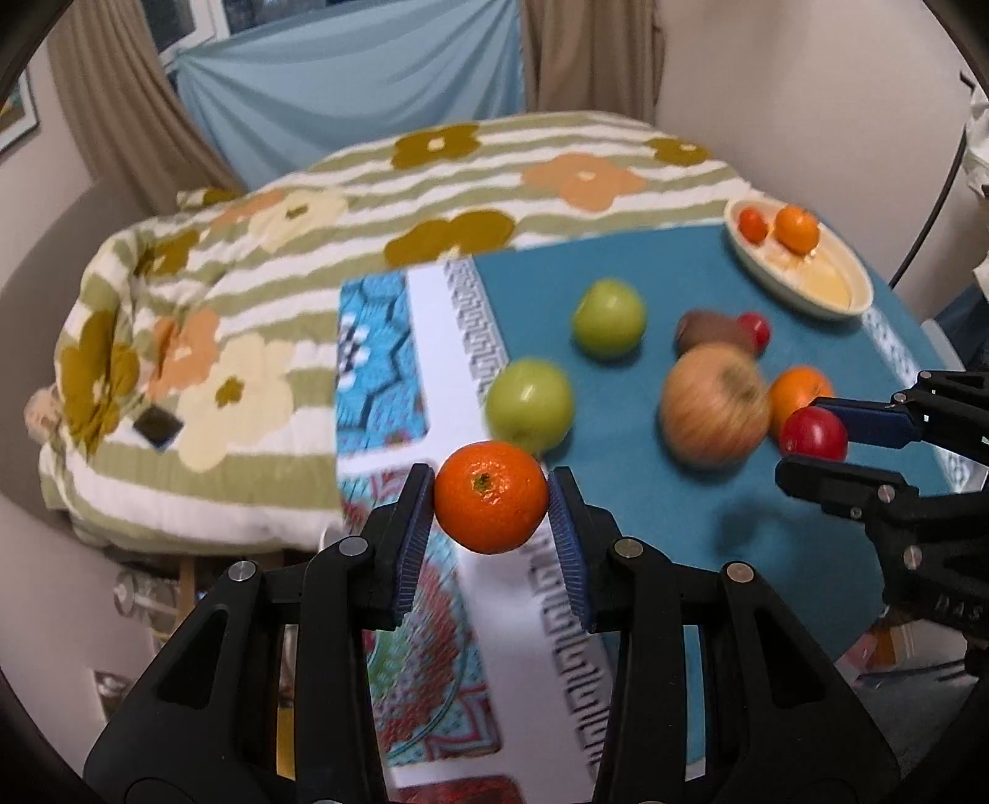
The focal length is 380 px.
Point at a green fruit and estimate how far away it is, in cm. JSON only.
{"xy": [530, 400], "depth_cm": 19.8}
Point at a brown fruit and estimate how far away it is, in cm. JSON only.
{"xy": [698, 328], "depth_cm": 23.6}
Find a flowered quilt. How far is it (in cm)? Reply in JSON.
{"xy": [204, 313], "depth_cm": 65.6}
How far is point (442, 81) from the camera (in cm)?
111.7
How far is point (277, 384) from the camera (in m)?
0.517
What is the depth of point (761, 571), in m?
0.165
